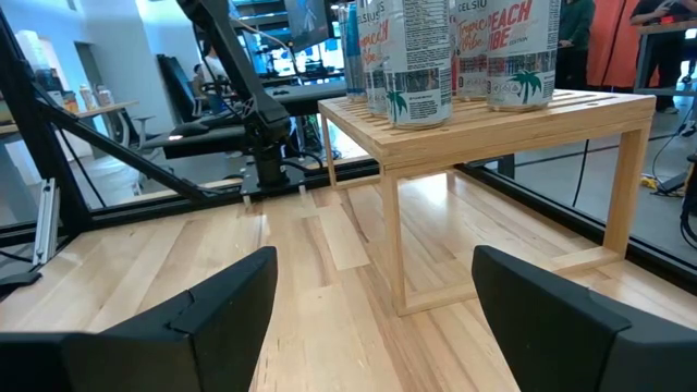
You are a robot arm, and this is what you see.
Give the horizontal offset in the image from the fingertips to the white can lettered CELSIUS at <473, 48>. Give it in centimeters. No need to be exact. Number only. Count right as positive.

+13

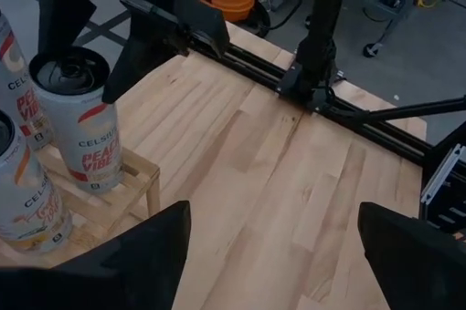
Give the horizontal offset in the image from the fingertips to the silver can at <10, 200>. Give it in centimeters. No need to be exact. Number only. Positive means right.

-18

